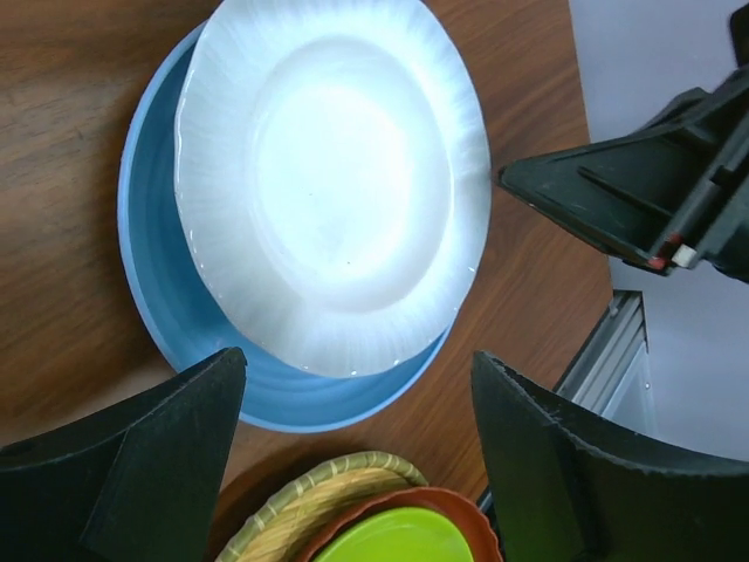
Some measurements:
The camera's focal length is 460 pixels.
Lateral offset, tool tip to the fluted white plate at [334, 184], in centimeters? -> left 1.5 centimeters
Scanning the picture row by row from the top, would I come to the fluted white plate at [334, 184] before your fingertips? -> yes
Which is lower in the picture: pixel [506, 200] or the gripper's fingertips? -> the gripper's fingertips
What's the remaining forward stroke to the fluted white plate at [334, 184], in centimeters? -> ~10.7 centimeters
